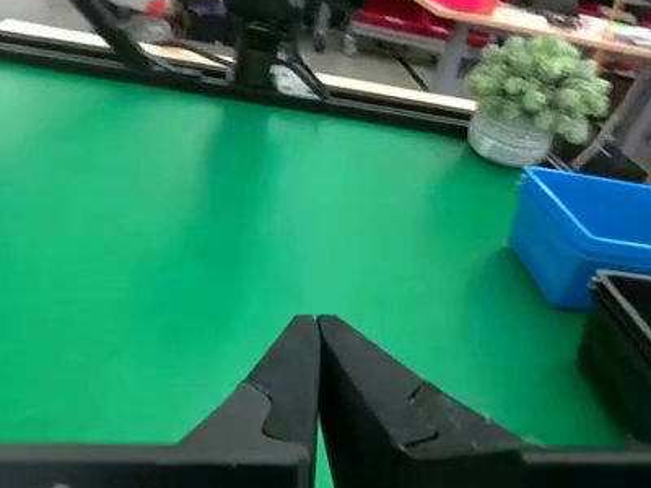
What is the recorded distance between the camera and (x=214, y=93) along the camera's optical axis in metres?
0.634

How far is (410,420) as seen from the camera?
65 millimetres

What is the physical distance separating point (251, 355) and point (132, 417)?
78 mm

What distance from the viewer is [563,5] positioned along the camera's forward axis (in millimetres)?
2991

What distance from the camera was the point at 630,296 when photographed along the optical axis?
0.363 meters

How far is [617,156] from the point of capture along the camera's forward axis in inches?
116.58

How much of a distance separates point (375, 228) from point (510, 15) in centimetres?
237.2

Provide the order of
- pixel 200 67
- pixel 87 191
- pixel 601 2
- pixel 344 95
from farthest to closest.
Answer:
pixel 601 2, pixel 344 95, pixel 200 67, pixel 87 191

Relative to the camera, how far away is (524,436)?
31.1 centimetres

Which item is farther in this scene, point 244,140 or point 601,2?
point 601,2

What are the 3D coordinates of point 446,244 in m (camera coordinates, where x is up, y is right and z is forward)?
(-0.001, 0.102, 0.471)

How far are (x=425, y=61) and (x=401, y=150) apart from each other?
160.50 inches

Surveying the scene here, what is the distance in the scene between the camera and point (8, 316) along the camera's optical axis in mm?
277

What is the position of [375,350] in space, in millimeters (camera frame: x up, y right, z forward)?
(-18, 8, 89)

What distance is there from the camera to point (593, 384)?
1.177 feet

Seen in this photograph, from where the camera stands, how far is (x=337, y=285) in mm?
383

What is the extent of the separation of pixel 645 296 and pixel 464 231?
0.163 meters

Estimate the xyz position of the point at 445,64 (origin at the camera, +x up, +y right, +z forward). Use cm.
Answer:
(89.8, 58.7, 273.8)

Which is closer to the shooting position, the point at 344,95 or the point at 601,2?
the point at 344,95

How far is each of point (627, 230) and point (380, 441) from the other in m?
0.511

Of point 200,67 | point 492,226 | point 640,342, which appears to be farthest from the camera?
point 200,67

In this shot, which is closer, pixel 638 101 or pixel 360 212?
pixel 360 212

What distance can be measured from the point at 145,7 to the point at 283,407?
292.9cm
